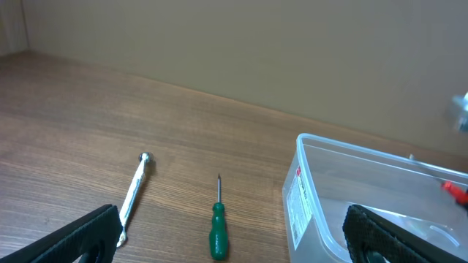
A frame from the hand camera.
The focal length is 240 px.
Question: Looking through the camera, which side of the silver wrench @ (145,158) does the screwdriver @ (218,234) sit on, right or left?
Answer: Right

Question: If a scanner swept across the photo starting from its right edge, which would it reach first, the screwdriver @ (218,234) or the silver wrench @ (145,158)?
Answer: The screwdriver

